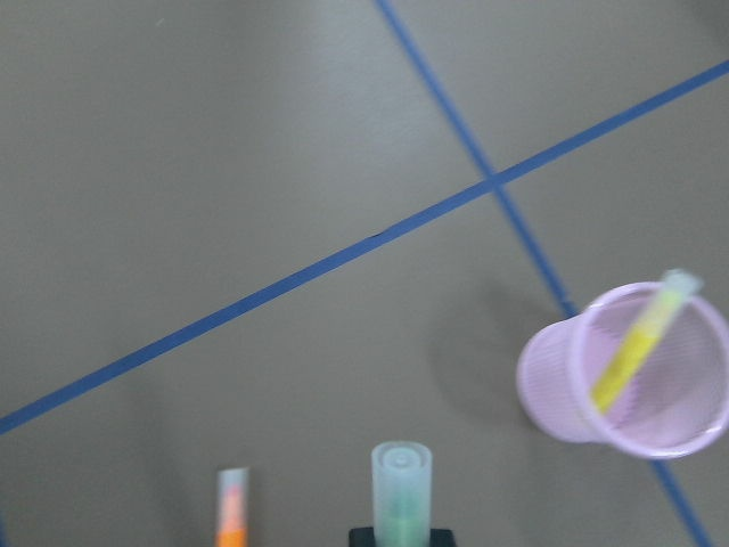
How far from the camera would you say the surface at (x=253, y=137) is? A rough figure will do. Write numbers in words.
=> Forty centimetres.
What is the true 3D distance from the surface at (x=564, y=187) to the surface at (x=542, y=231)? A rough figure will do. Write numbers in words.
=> Four centimetres.
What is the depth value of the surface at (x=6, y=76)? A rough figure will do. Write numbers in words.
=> Forty centimetres.
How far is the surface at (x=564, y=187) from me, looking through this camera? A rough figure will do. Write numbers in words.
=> Forty centimetres.
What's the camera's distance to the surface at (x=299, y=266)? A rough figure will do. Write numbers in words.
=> Thirty-eight centimetres.
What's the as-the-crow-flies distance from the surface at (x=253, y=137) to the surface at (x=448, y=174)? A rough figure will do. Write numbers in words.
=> Fifteen centimetres.
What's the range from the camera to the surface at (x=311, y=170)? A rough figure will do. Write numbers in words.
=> Thirty-nine centimetres.
